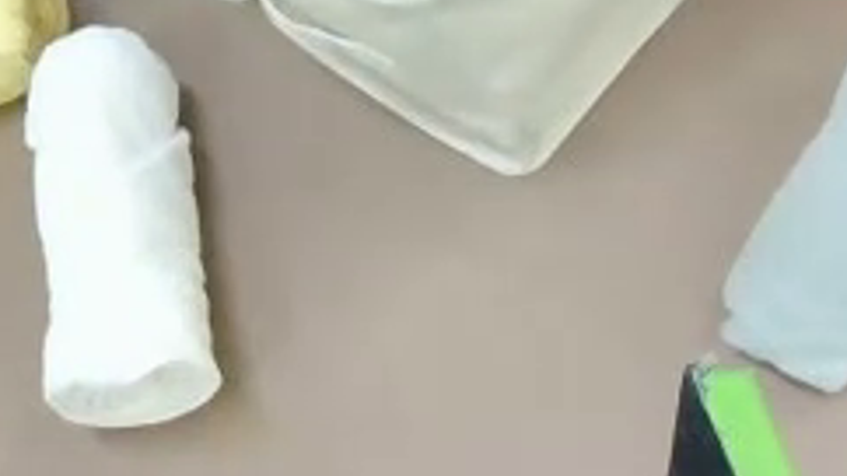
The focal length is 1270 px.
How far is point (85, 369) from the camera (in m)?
0.567
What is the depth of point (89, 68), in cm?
67.0
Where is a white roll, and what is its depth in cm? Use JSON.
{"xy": [113, 176], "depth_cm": 62.8}
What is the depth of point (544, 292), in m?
0.576
